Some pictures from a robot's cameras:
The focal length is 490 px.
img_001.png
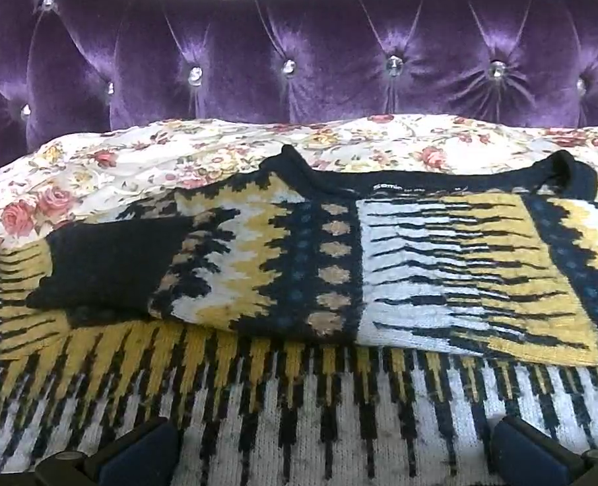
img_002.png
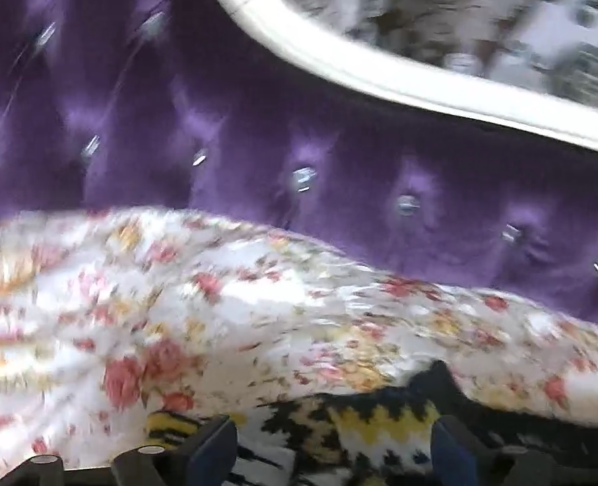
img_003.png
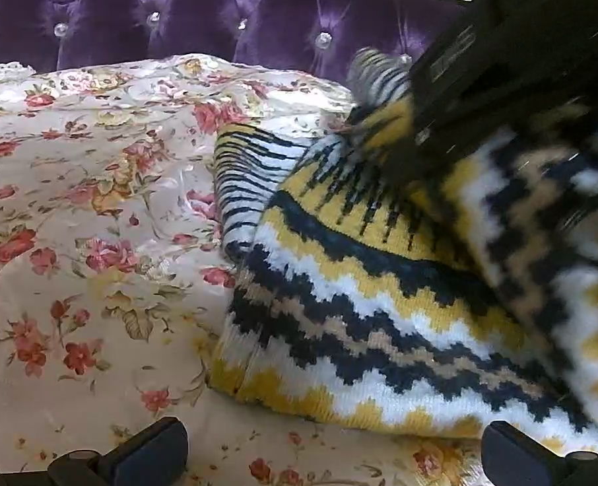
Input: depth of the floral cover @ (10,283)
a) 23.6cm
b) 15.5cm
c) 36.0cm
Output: b
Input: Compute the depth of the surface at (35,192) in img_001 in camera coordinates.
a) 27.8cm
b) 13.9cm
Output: a
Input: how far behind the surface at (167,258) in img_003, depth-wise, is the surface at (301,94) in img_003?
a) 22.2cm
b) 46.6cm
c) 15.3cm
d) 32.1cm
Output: a
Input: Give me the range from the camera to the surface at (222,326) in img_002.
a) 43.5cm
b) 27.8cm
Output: b
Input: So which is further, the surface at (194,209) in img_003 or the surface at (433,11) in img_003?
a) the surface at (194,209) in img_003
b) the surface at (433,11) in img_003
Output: b
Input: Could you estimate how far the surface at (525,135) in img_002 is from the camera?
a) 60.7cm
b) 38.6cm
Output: b
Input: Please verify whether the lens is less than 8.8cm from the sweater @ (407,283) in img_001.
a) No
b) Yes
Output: a
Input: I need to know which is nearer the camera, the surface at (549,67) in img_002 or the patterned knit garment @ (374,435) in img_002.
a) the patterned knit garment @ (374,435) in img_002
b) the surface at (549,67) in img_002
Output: a
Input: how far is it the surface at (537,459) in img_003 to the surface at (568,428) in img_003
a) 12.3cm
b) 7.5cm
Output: b
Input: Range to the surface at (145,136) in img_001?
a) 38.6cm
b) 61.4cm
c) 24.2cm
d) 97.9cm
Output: a
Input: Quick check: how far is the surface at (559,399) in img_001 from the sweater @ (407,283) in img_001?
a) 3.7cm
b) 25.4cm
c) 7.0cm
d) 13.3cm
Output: c
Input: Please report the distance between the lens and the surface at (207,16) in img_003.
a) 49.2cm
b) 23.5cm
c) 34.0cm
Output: a
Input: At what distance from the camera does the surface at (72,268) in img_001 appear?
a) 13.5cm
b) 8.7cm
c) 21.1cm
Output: c
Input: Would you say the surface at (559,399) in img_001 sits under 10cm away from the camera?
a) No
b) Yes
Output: a
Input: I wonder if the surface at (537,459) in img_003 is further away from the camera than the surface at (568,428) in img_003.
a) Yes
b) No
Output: b
